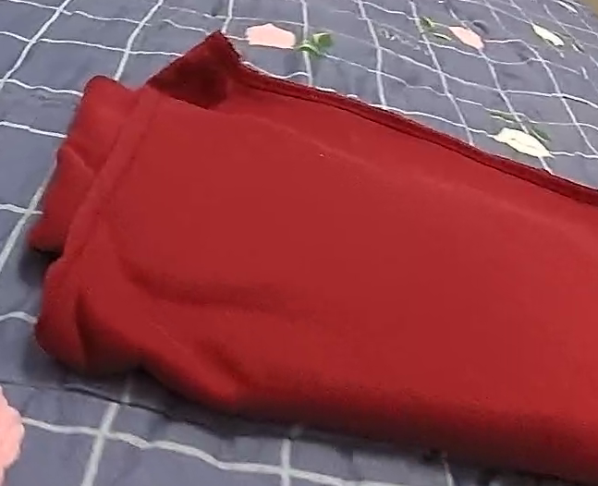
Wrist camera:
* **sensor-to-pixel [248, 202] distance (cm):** 32
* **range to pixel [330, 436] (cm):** 25
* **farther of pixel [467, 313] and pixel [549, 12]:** pixel [549, 12]
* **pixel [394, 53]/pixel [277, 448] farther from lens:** pixel [394, 53]
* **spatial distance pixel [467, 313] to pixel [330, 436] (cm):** 9
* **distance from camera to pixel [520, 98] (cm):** 64
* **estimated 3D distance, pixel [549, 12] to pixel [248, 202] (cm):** 87
